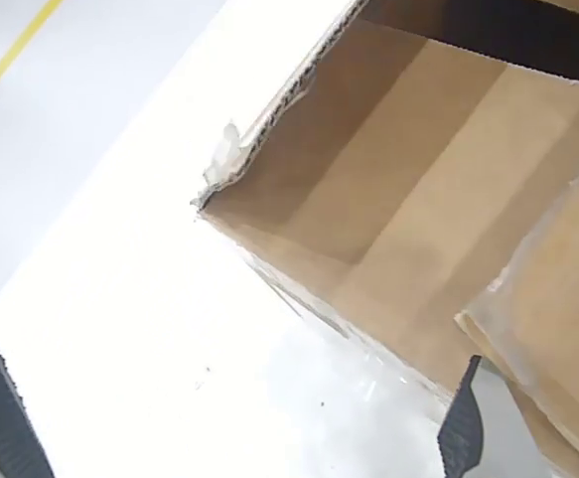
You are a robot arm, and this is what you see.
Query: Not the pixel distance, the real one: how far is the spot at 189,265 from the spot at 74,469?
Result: 212mm
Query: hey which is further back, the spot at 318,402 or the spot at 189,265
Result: The spot at 189,265
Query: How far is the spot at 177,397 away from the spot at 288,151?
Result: 250mm
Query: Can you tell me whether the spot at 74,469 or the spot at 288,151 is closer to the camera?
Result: The spot at 288,151
